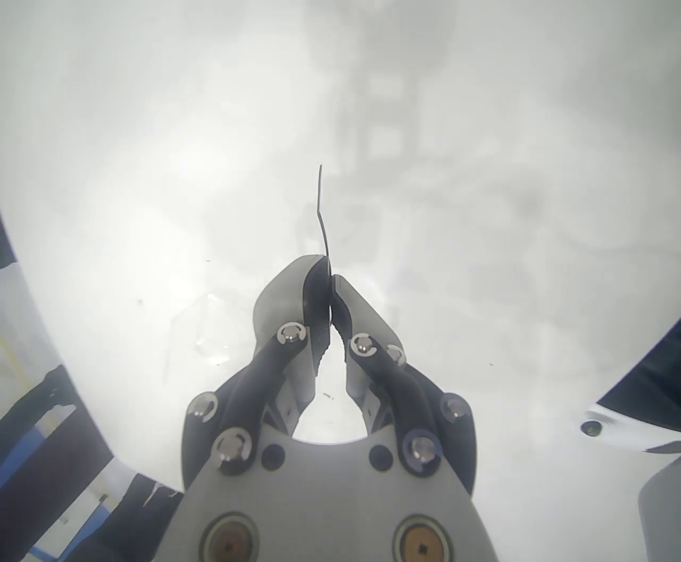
**Quick one: the surface at (401, 457) or the surface at (338, 295), which is farther out from the camera?
a) the surface at (338, 295)
b) the surface at (401, 457)**
a)

**how far away is the surface at (504, 238) from the surface at (59, 349)
a) 249 mm
b) 1150 mm
c) 536 mm
d) 116 mm**
c)

**Distance of the surface at (389, 388) from the lens?
a) 75 mm
b) 113 mm**
a)

**I'm trying to tell which is farther from the camera, the surface at (504, 238) or the surface at (59, 349).
a) the surface at (59, 349)
b) the surface at (504, 238)**
a)

